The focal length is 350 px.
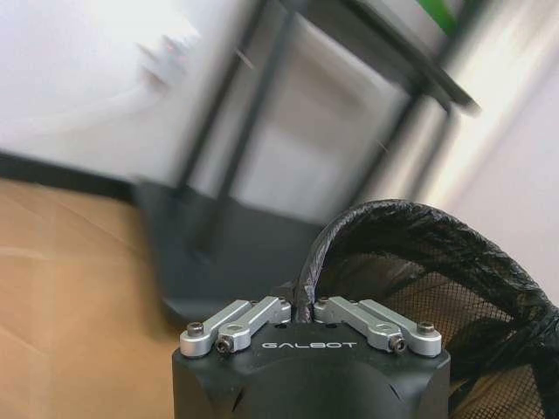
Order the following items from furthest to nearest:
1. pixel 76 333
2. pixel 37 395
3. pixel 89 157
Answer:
1. pixel 89 157
2. pixel 76 333
3. pixel 37 395

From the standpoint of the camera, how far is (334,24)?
2.184 feet

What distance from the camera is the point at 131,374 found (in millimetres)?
474

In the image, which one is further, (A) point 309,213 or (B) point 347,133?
(A) point 309,213

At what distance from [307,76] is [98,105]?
0.504 metres

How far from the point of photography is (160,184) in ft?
2.690

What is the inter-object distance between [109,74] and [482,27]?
3.152 ft

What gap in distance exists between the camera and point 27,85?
637 mm

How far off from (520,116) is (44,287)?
1.430 metres

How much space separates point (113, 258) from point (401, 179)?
33.39 inches

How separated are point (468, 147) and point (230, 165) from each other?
3.071 feet

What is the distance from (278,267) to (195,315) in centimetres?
27.8

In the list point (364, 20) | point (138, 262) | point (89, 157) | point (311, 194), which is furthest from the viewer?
point (311, 194)

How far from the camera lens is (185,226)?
2.329ft

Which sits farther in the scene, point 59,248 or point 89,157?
point 89,157

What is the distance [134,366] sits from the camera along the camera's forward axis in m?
0.487

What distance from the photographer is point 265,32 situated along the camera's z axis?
2.123 feet

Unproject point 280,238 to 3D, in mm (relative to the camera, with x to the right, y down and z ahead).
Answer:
(0, 66, 912)

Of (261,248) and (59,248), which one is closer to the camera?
(59,248)

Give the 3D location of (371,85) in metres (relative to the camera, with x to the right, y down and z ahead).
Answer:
(0.269, -0.379, 1.019)

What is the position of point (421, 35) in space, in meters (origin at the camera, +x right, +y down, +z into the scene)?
(0.410, -0.520, 0.998)

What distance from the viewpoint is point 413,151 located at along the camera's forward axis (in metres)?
1.056

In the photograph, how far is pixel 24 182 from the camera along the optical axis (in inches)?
28.12
